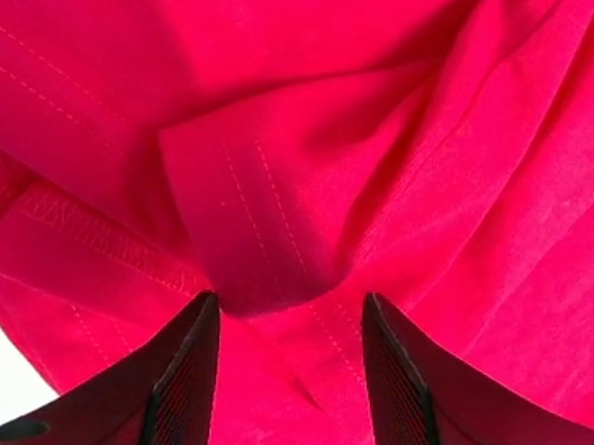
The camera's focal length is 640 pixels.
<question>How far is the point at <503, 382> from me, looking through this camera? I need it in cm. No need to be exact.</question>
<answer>23</answer>
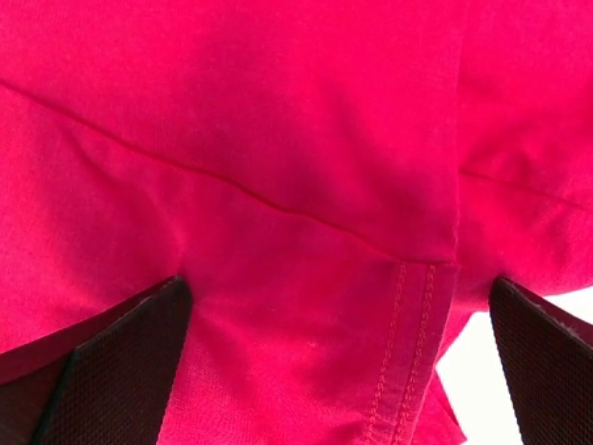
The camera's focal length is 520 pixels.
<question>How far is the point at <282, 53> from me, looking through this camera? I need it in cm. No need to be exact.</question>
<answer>13</answer>
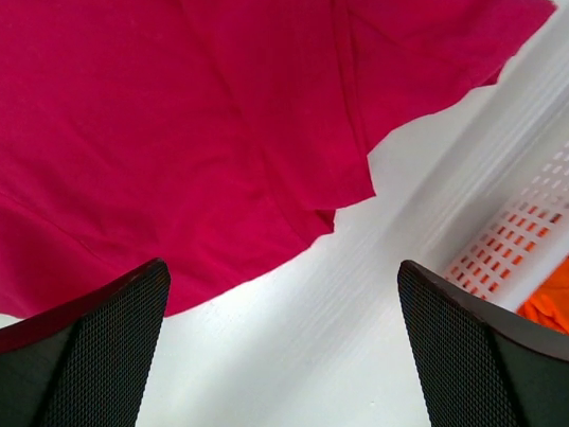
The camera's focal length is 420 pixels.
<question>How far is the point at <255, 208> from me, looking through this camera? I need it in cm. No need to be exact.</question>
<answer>29</answer>
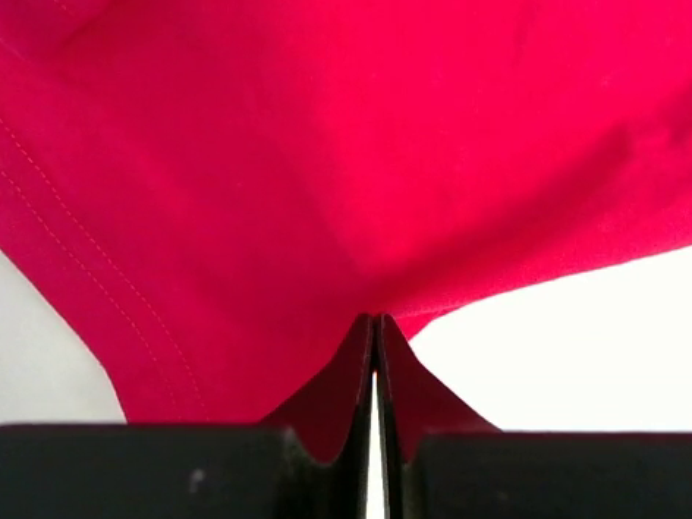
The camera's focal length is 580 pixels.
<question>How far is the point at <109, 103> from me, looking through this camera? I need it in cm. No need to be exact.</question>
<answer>14</answer>
